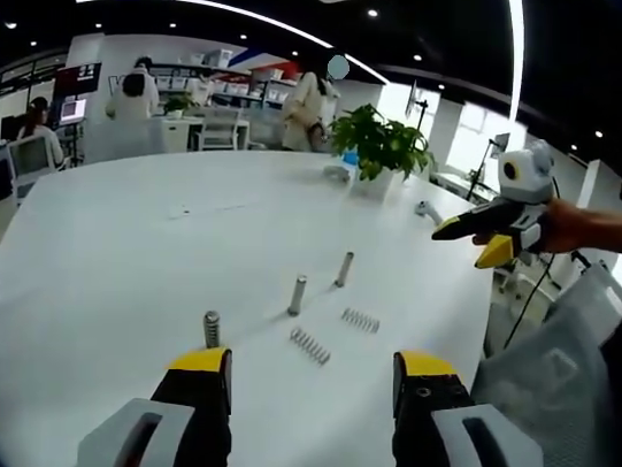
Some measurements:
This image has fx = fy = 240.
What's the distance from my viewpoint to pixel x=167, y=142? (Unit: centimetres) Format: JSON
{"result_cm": 229.1}
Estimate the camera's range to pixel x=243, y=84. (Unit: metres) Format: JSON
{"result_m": 4.738}
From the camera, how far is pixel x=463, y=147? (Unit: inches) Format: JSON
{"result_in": 175.3}
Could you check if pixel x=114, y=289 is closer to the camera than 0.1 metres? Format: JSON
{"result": false}
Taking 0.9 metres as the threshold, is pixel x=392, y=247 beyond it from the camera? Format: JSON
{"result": false}
